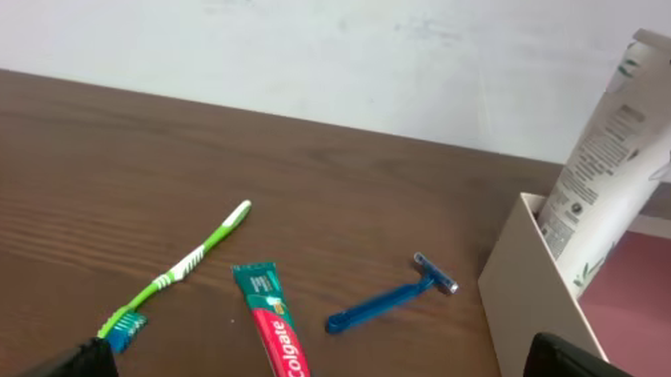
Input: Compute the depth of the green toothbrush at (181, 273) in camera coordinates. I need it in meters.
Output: 0.314 meters
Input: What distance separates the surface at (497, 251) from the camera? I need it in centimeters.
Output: 34.2 centimeters
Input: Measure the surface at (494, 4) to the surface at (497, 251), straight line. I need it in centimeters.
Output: 32.7 centimeters
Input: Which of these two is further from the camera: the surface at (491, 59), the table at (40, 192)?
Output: the surface at (491, 59)
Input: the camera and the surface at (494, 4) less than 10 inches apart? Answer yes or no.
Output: no
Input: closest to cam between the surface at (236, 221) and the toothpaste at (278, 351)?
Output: the toothpaste at (278, 351)
